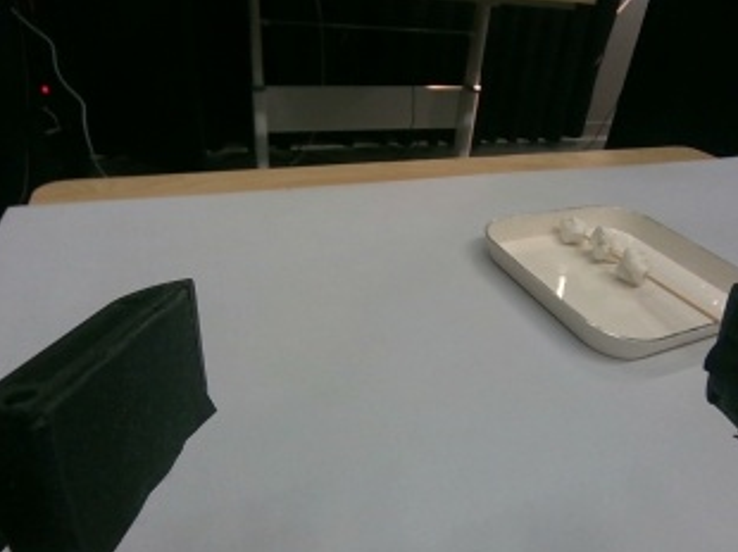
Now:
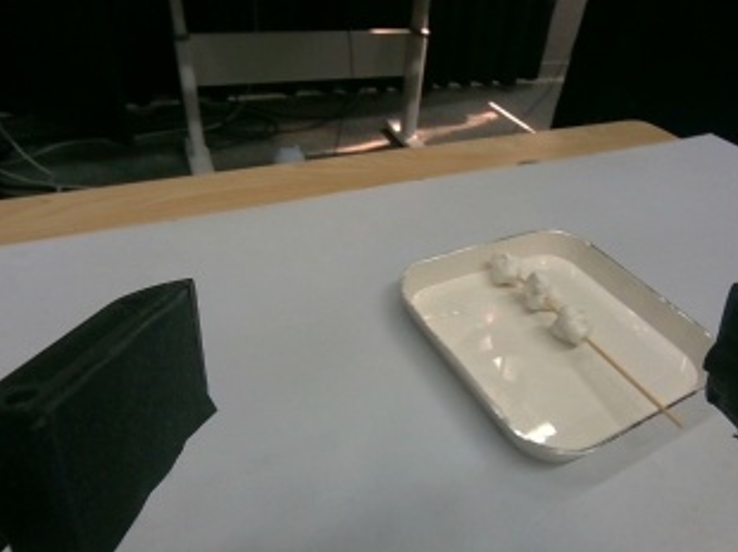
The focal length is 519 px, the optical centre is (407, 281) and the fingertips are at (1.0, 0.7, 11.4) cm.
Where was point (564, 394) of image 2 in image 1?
[631, 318]
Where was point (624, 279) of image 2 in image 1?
[676, 241]
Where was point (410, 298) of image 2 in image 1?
[496, 241]
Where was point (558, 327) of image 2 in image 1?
[621, 269]
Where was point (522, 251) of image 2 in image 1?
[586, 220]
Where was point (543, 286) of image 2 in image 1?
[608, 237]
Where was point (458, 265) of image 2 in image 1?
[532, 225]
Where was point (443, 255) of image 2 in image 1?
[521, 216]
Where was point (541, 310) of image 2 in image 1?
[605, 261]
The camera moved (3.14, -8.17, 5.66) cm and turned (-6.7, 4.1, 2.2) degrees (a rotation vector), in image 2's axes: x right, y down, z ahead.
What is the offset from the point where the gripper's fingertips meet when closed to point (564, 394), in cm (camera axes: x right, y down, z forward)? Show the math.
Same point in image 1: (631, 318)
Lens distortion: small
With the camera's turn undone = (631, 318) rotated by (6.7, -4.1, -2.2) degrees = (588, 249)
Disparity in y = 249 - 394 = -145 px
Pixels from centre = 249 - 281 = -32 px
Depth = (focal length * move down - pixels from centre * move ahead) / disparity = (519 * (-8.17) - (-32) * 5.66) / (-145) = (-4240.23 - (-181.12)) / (-145) = -4059.11 / (-145) = 28.0 cm
Right of the camera = (x - centre x) * depth / focal length = (564 - 407) * 28.0 / 519 = 8.5 cm
Down from the camera = (y - centre y) * depth / focal length = (394 - 281) * 28.0 / 519 = 6.1 cm
From the fingertips = (right, down, depth) - fingertips = (8.5, 6.1, 28.0) - (1.0, 0.7, 11.4) = (7.5, 5.4, 16.6) cm
Is that point where the fingertips would close? no
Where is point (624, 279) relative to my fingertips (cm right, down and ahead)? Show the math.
Same point in image 1: (676, 241)
Lens distortion: small
With the camera's turn undone = (676, 241) rotated by (6.7, -4.1, -2.2) degrees = (632, 172)
Disparity in y = 172 - 279 = -107 px
Pixels from centre = 172 - 281 = -109 px
Depth = (focal length * move down - pixels from centre * move ahead) / disparity = (519 * (-8.17) - (-109) * 5.66) / (-107) = (-4240.23 - (-616.94)) / (-107) = -3623.29 / (-107) = 33.9 cm
Right of the camera ≈ 14.3 cm
Down from the camera ≈ -0.1 cm
From the fingertips = (right, down, depth) - fingertips = (14.3, -0.1, 33.9) - (1.0, 0.7, 11.4) = (13.3, -0.8, 22.5) cm
Is that point where the fingertips would close? no
